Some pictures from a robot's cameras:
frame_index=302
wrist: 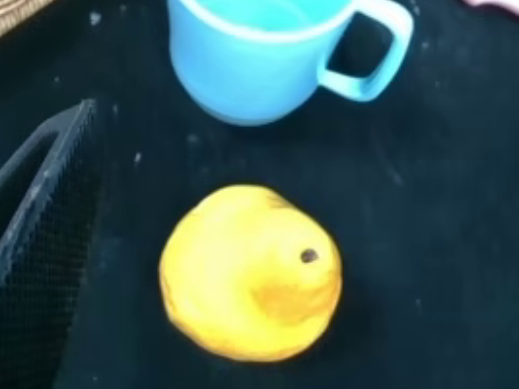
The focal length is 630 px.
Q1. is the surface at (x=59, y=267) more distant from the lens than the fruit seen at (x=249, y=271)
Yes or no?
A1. No

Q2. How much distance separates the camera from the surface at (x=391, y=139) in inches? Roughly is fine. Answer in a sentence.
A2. The depth is 13 inches.

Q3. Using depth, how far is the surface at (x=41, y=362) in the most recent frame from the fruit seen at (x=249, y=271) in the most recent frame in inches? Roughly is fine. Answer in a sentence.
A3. I get 5 inches.

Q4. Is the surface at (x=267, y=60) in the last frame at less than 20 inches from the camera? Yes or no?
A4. Yes

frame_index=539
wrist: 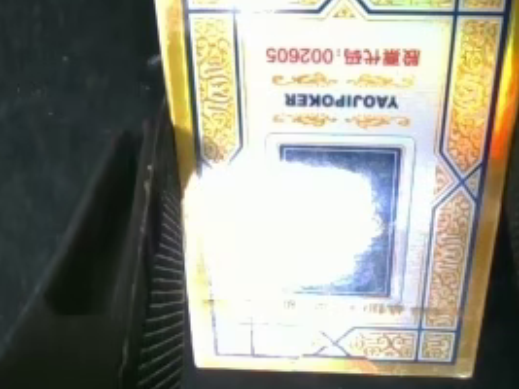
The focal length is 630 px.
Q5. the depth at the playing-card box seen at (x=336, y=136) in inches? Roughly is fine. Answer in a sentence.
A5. The camera is 4 inches from the playing-card box seen at (x=336, y=136).

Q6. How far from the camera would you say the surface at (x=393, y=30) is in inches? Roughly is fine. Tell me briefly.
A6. Roughly 4 inches.

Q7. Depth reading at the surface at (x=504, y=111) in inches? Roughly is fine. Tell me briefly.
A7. Depth: 4 inches.

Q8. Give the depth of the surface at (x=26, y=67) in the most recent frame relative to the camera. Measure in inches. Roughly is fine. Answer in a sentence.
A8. It's roughly 5 inches from the lens.

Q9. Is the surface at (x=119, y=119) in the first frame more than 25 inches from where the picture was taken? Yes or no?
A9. No

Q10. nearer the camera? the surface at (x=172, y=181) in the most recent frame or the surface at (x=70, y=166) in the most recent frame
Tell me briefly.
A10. the surface at (x=172, y=181) in the most recent frame

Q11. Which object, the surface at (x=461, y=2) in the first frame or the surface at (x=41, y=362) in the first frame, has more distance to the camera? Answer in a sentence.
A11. My answer is the surface at (x=461, y=2) in the first frame.

